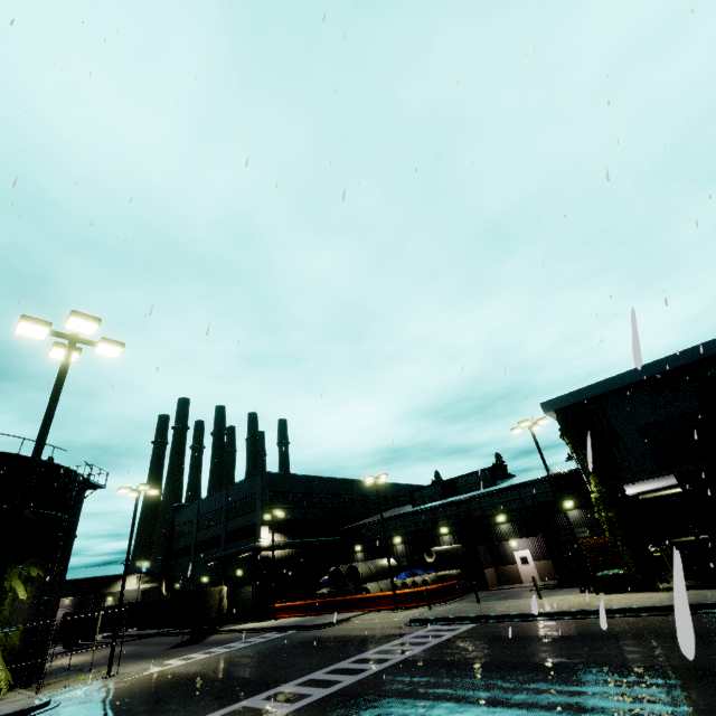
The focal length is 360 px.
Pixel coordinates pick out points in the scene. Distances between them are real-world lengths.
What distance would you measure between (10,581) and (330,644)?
18603 millimetres

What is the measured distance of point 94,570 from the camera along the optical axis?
230ft

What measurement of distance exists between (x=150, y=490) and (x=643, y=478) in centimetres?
3049

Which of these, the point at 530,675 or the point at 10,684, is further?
the point at 10,684

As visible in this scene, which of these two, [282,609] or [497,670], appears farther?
[282,609]

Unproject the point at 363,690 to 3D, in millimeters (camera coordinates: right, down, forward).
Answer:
(157, 10401, 11188)

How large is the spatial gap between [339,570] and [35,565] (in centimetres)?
2397

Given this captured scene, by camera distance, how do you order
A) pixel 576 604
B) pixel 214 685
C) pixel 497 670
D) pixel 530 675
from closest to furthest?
1. pixel 530 675
2. pixel 497 670
3. pixel 214 685
4. pixel 576 604

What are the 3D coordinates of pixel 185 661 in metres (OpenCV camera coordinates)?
(-10.37, 18.23, 21.48)

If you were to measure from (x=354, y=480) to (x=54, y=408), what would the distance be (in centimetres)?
4932

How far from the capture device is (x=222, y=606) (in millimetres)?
37031

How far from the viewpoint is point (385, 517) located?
41.1m

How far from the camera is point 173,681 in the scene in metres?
16.7

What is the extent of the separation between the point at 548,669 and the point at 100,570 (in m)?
88.3

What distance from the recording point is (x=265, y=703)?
11.5m

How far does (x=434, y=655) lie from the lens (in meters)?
14.0

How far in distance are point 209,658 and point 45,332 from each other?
71.5 ft

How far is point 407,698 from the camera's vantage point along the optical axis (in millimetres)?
9945

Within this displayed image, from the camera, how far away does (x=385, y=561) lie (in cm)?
3600

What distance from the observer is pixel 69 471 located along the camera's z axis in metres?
25.6

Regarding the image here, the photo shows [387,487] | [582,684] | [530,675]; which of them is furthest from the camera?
[387,487]

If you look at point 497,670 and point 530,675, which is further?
point 497,670

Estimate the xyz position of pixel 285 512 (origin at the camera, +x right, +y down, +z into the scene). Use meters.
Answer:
(-8.86, 19.02, 43.94)
